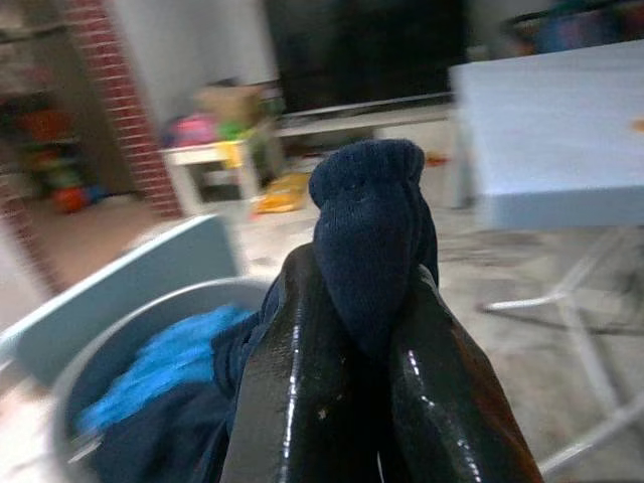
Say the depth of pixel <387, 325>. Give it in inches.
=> about 2.5 inches
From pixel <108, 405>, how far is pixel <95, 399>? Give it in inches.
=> about 2.1 inches
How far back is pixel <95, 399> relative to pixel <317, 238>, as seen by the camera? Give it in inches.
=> about 17.7 inches
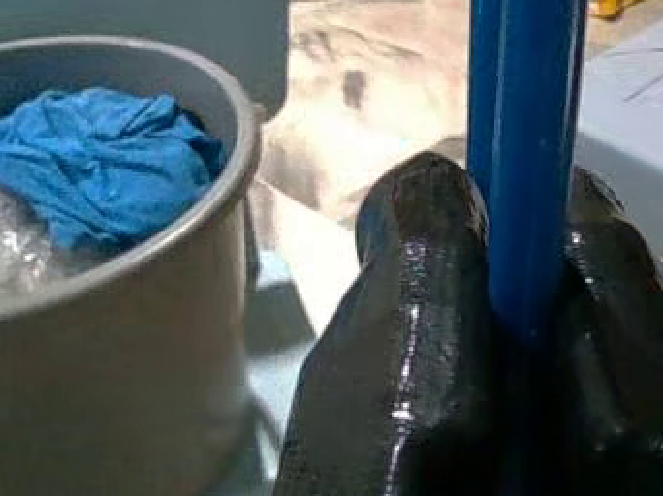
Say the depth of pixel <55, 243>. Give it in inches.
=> about 21.1 inches
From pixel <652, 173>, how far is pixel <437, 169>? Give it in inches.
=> about 8.2 inches
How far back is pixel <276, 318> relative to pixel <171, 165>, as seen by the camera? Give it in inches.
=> about 9.4 inches
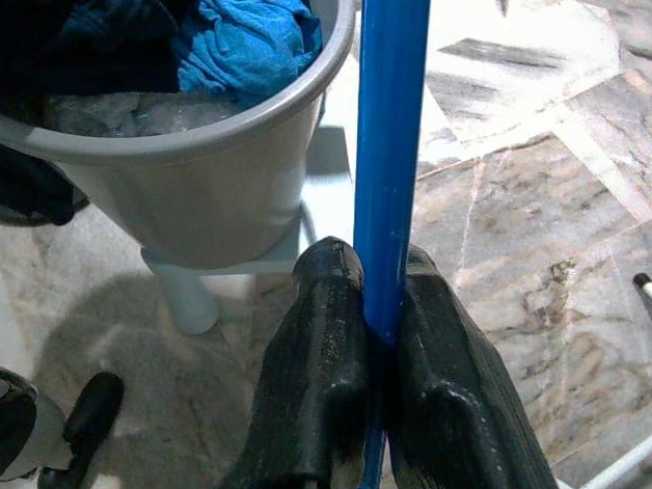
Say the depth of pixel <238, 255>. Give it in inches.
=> about 20.2 inches
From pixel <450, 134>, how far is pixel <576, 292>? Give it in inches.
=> about 17.5 inches
